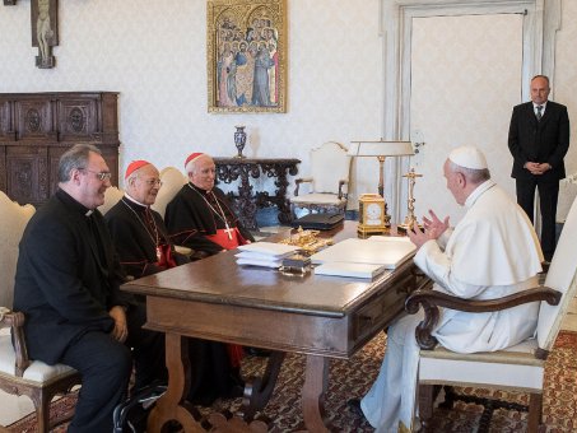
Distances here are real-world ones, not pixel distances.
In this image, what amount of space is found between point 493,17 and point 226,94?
3591 mm

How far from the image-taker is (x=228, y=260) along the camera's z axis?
3.55 meters

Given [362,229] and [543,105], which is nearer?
[362,229]

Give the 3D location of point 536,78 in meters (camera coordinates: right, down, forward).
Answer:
(2.29, -1.28, 6.90)

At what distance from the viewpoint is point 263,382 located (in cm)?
350

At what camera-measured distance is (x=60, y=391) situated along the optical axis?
318 centimetres

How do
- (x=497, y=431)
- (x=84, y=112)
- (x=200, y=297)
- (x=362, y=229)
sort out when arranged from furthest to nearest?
1. (x=84, y=112)
2. (x=362, y=229)
3. (x=497, y=431)
4. (x=200, y=297)

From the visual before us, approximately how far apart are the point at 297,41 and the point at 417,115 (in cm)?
183

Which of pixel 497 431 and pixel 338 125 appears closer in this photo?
pixel 497 431

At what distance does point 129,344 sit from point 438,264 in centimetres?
156

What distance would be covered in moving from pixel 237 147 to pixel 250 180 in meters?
0.52

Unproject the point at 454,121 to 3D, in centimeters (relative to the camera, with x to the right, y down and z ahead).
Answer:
(191, -110, 867)

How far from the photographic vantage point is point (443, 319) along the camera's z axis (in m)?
3.18

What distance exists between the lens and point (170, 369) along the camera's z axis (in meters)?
3.15

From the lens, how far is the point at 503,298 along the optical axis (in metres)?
3.02

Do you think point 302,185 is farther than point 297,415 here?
Yes

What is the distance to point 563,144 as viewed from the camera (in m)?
6.96

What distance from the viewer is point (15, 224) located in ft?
11.7

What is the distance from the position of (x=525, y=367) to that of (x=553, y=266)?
50 centimetres

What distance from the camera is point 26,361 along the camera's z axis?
3.13m

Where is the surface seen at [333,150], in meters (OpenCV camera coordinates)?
(0.54, -0.80, 9.15)

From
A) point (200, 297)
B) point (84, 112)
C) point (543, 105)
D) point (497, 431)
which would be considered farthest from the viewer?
point (84, 112)

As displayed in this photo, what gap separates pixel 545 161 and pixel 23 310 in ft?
17.3
